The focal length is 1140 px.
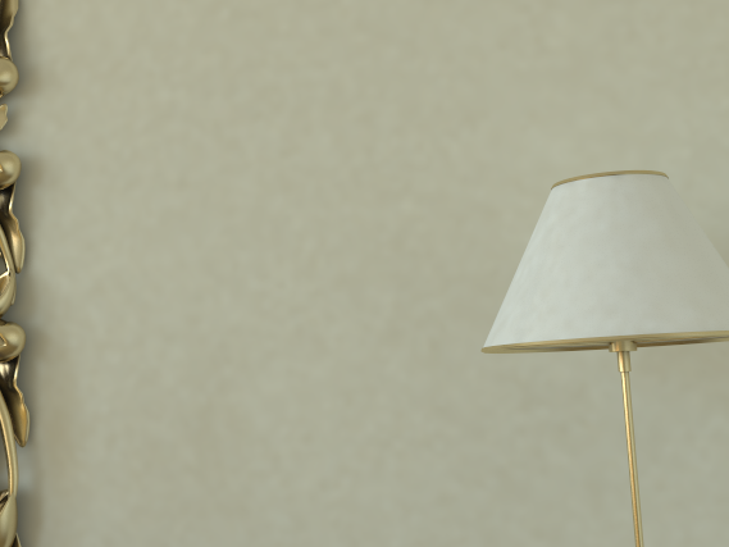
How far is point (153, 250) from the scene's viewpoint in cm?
205

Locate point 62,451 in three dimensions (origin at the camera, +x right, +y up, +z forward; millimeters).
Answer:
(-554, -327, 2046)

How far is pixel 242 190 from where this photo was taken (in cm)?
203

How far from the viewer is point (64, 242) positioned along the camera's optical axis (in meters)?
2.08

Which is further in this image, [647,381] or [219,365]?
[219,365]

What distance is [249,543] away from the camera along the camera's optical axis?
1.97 meters

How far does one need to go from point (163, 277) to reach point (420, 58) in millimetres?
602

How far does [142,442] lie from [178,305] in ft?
0.84

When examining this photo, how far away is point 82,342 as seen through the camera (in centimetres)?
206

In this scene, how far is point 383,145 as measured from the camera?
200cm

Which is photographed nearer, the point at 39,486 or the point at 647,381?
the point at 647,381

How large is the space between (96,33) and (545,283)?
41.8 inches

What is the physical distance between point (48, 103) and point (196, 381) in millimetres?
606

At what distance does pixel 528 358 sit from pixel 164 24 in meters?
0.90

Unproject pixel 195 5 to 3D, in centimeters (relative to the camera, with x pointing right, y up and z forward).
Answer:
(-31, 50, 208)

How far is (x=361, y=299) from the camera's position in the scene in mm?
1979

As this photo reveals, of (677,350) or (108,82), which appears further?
(108,82)

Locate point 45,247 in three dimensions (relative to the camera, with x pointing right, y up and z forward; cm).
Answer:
(-60, 5, 209)

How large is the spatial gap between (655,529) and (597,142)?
64cm

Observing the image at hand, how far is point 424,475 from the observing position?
1936 mm

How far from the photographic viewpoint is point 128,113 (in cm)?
208
